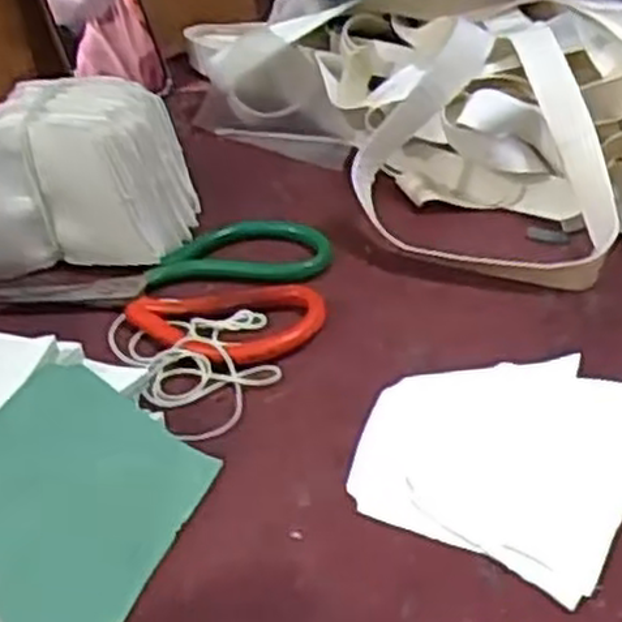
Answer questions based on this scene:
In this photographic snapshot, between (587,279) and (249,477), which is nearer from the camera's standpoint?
(249,477)

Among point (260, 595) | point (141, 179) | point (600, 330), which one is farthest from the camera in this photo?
point (141, 179)

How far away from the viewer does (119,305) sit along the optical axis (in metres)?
0.521

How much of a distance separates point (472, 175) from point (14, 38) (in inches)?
13.91

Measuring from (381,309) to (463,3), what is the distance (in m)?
0.232

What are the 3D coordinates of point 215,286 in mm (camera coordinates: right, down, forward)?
(-52, -14, 534)

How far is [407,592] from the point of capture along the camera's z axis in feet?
1.206

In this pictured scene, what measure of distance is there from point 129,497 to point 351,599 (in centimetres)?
9.4

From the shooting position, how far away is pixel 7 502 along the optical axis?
354 millimetres

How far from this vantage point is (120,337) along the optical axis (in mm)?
512

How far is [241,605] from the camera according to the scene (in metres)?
0.376

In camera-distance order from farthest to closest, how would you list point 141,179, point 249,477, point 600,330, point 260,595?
1. point 141,179
2. point 600,330
3. point 249,477
4. point 260,595

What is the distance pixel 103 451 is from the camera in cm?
38.7

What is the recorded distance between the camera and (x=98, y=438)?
386 mm

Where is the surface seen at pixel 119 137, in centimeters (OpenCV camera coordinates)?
(-10.2, -9.2, 52.0)

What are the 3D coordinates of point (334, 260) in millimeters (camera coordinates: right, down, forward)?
(13, -28, 536)

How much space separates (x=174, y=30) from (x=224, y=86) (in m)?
0.115

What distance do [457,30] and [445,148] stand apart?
7.2cm

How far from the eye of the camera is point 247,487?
41.9cm

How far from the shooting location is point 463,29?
0.526 m

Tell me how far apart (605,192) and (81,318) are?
286mm

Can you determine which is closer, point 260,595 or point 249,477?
point 260,595

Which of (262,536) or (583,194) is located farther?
(583,194)
